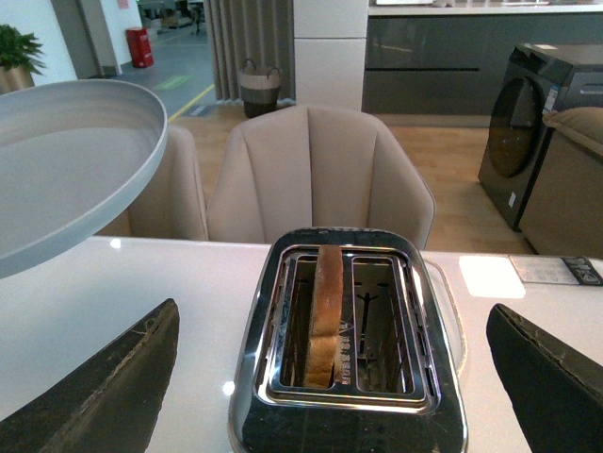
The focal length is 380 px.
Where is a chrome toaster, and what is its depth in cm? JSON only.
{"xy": [349, 415], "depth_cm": 22.8}
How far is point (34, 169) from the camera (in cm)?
28.0
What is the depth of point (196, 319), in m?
0.56
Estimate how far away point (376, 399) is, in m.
0.24
